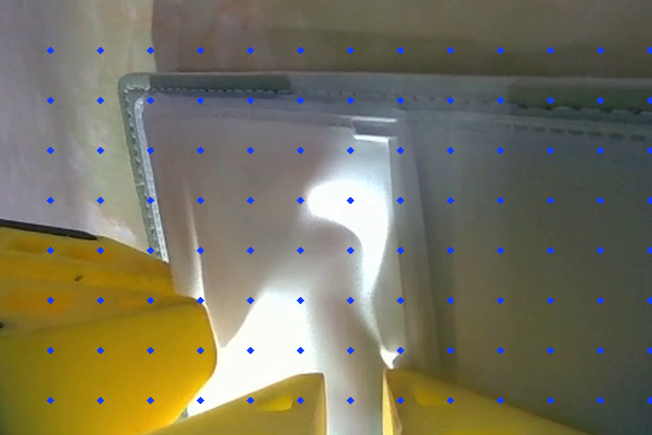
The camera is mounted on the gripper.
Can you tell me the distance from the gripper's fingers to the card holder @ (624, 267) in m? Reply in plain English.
From the end effector fingertips to the card holder @ (624, 267) it is 0.049 metres.
